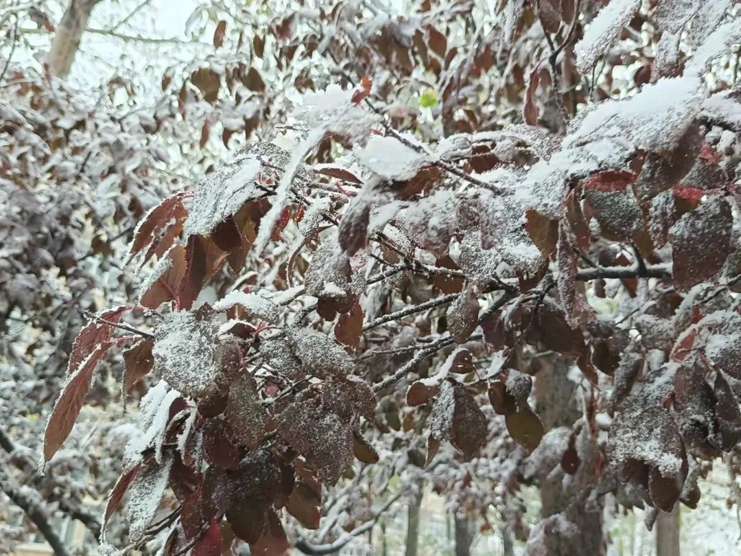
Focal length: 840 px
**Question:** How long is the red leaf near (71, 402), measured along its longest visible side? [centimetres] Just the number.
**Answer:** 6.6

